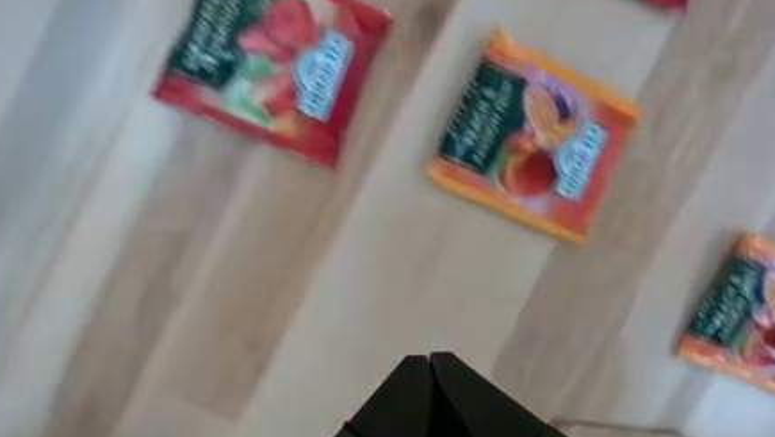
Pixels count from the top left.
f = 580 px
How wide do my fingers need to spread to hold the dark green label at (489, 118) (cm)? Tell me briefly. 2.6 cm, roughly.
What is the longest dimension of the dark green label at (489, 118) (cm)? Tell me briefly. 4.3 cm or so.
What is the depth value of the dark green label at (489, 118) (cm)? Answer in a sentence. Its depth is about 24.0 cm.
What's the camera's distance to the red tea packet at (282, 38) (cm)? Answer in a sentence. Its depth is about 22.1 cm.
